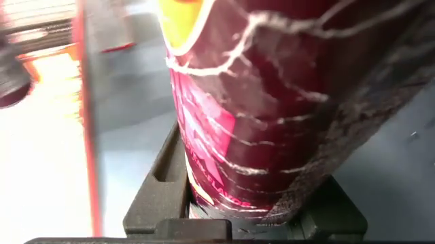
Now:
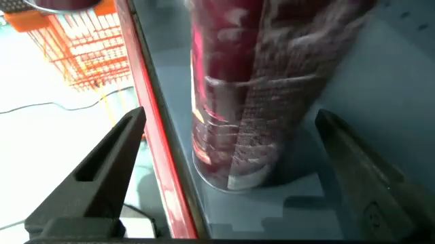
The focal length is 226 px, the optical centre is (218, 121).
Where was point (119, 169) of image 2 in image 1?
on the gripper
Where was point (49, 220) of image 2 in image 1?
on the gripper
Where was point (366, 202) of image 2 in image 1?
on the gripper
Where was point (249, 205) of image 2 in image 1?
out of view
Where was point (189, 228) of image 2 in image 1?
out of view
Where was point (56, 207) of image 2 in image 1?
on the gripper
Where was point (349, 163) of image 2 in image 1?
on the gripper
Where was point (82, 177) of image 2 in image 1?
on the gripper
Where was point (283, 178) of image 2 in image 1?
out of view
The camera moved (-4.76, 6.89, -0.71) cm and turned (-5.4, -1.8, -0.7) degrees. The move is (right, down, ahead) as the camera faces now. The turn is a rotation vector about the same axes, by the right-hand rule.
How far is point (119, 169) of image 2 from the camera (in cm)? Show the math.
Match in image 1: it moves with the camera, so can't triangulate
Estimated depth ≈ 8.9 cm
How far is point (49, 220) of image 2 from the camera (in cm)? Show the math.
Match in image 1: it moves with the camera, so can't triangulate
Estimated depth ≈ 6.2 cm
